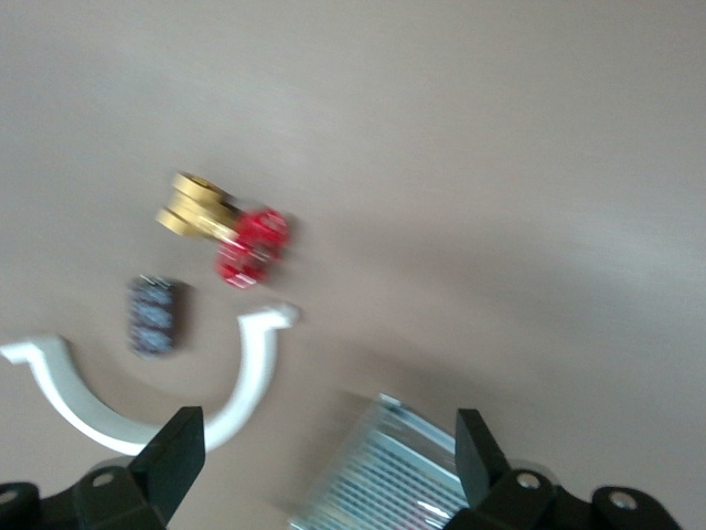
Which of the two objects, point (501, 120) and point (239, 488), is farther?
point (239, 488)

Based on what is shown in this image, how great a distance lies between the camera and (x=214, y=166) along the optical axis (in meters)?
0.276

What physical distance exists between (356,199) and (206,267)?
0.112m

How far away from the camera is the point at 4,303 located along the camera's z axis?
1.007ft

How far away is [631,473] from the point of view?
293 millimetres

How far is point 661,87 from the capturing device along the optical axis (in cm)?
24.6

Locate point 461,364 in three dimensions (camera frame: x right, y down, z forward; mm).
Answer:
(71, 64, 288)

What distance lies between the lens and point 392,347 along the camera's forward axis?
289 mm

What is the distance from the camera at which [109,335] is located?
12.02 inches

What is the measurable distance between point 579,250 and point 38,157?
360mm

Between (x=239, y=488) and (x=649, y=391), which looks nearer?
(x=649, y=391)

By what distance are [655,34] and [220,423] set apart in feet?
1.169

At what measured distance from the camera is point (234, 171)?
10.84 inches

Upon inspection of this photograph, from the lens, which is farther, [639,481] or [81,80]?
[639,481]

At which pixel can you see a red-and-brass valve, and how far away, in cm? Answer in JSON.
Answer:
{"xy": [225, 228], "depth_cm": 25.9}

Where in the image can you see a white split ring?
(255, 374)

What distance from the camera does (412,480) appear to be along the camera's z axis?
265mm

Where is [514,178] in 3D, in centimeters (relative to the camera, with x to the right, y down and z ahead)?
(9.7, -5.6, 26.2)

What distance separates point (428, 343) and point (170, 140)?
0.705 feet
